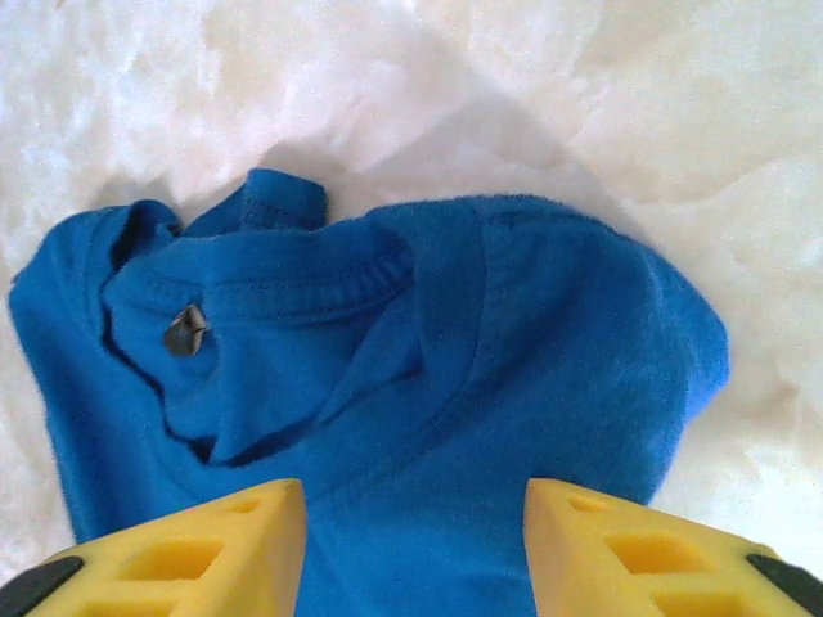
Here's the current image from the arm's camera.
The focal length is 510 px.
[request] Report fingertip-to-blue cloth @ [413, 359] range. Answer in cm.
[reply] 3.4 cm
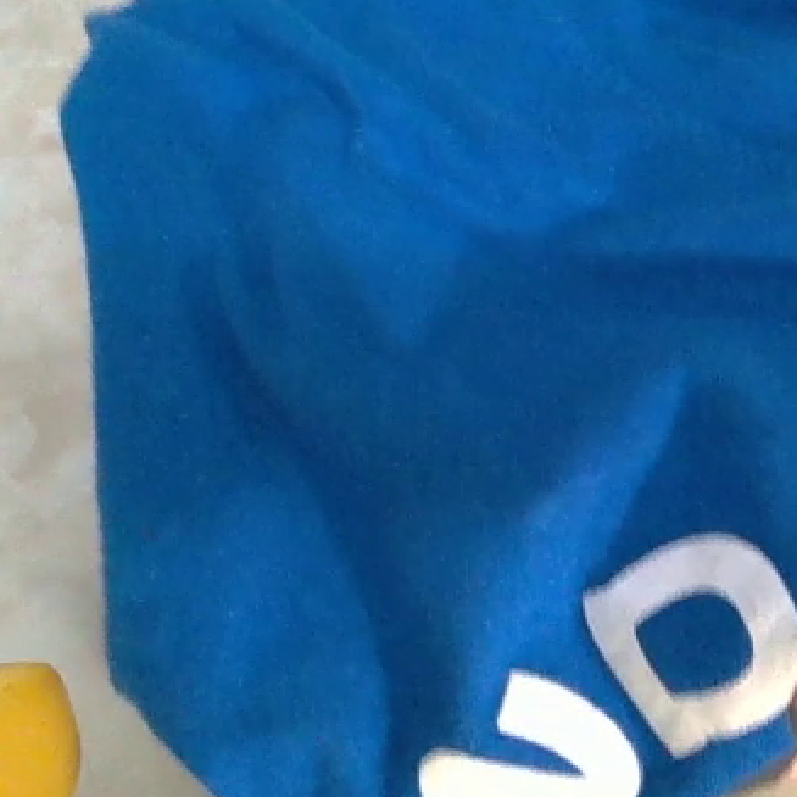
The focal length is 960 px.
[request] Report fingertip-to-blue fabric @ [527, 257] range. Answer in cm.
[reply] 8.1 cm
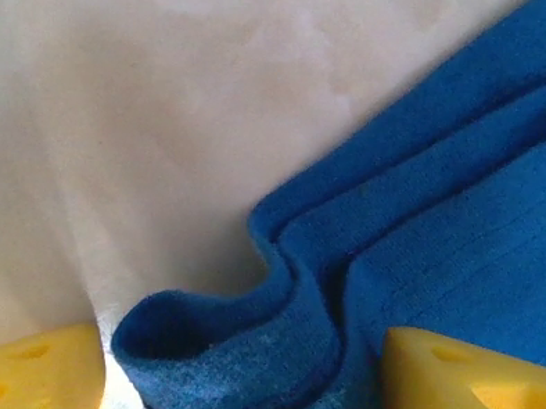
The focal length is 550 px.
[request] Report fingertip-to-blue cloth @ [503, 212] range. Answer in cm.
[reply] 5.3 cm
